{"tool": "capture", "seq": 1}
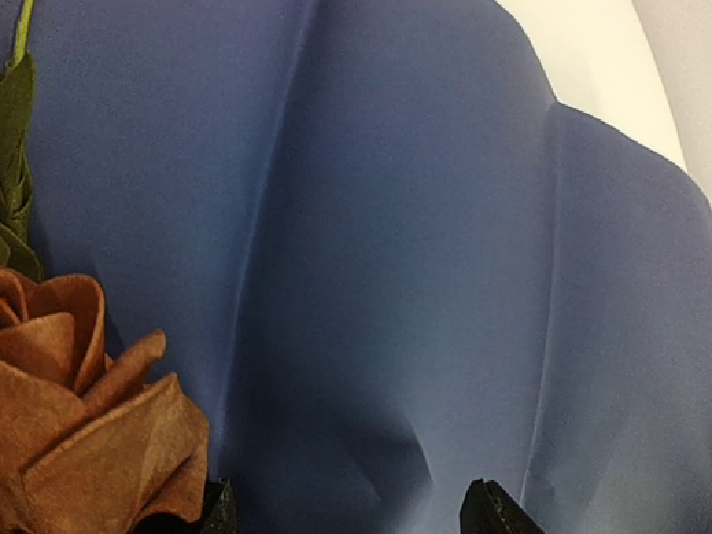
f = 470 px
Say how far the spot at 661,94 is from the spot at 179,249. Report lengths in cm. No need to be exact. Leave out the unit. 46
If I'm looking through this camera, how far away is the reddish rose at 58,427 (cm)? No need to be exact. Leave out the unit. 6
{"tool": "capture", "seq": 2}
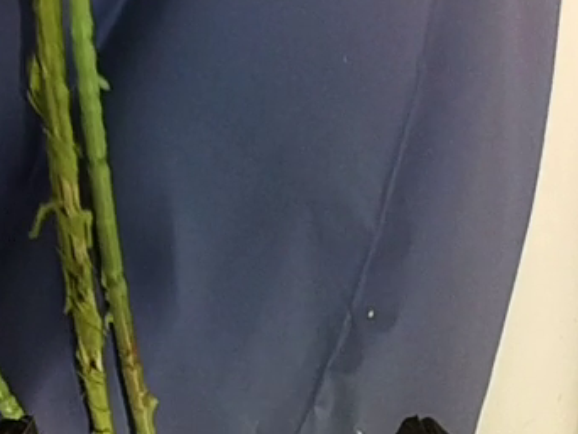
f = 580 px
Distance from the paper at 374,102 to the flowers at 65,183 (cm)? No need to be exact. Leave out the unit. 12
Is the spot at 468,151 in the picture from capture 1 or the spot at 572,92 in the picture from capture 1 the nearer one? spot at 468,151 in the picture from capture 1
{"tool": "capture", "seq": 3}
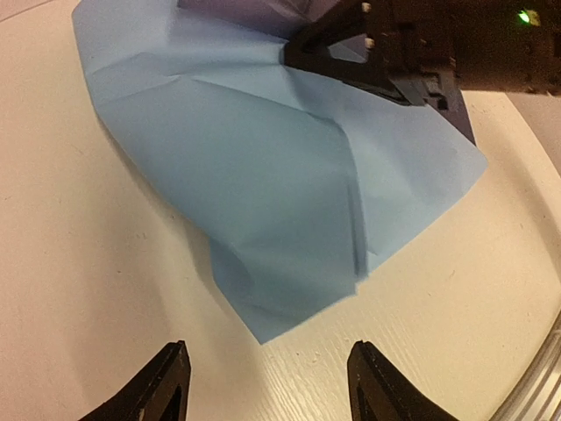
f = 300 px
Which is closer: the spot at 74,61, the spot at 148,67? spot at 148,67
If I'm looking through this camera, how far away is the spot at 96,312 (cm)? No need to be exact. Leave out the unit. 17
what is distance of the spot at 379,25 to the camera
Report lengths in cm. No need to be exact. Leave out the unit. 11
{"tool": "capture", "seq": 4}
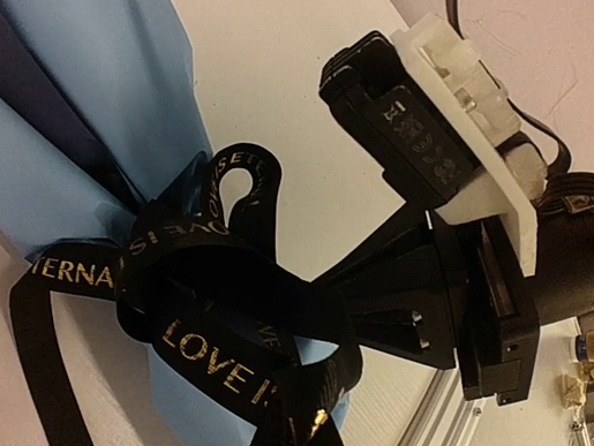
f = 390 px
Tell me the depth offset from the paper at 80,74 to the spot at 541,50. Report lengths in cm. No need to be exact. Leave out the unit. 39
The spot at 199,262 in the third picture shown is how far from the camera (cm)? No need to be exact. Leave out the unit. 19
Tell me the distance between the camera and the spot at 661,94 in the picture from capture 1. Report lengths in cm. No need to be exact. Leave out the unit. 37
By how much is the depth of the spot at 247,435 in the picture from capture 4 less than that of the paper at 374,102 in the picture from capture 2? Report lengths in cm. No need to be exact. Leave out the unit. 5
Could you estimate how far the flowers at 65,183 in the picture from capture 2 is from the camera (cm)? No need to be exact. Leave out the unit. 12
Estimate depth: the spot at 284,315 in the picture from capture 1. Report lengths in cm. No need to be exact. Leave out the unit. 11
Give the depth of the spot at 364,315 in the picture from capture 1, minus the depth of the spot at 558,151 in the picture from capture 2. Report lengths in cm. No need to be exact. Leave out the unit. -22
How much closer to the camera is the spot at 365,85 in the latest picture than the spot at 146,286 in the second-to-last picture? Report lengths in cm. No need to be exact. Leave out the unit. 8
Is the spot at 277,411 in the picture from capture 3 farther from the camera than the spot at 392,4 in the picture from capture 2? no
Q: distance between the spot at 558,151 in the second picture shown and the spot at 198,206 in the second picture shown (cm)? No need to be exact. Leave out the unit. 27
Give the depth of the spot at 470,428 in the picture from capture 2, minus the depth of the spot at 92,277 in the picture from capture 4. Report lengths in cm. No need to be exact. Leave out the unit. 12
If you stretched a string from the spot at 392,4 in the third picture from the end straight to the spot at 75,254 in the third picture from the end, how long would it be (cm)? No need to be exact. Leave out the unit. 16
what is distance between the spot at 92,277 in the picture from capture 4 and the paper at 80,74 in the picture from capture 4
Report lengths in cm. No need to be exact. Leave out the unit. 9
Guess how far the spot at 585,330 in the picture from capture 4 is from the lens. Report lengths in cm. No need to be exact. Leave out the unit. 78
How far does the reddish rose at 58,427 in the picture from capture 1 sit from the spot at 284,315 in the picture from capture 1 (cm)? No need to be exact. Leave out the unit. 6
